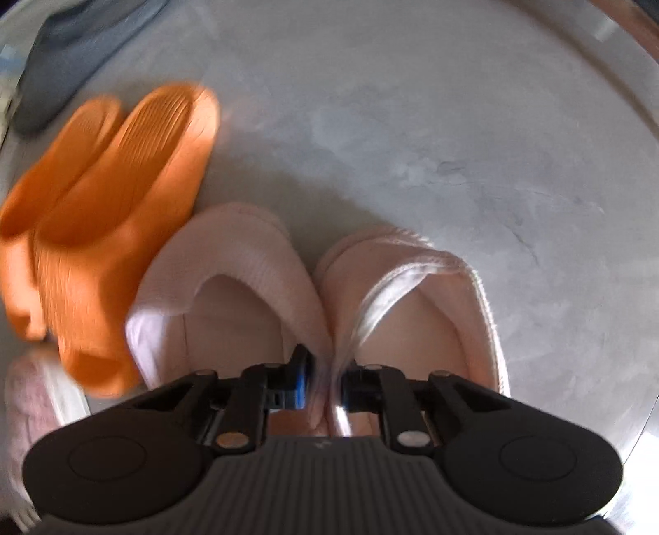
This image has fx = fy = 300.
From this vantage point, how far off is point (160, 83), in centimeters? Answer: 23.1 cm, roughly.
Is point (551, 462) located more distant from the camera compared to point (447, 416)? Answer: no
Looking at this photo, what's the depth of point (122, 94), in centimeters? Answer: 23.8 cm.
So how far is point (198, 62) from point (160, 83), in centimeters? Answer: Just about 4.5 cm.
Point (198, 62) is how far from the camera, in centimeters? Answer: It's 22.6 cm away.
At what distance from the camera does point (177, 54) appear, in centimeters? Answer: Its depth is about 23.1 cm.
